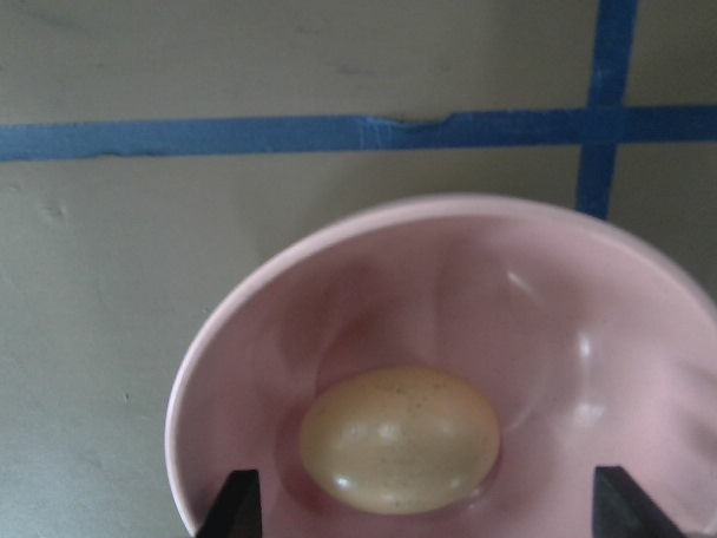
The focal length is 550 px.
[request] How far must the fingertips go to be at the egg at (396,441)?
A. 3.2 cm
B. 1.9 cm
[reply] B
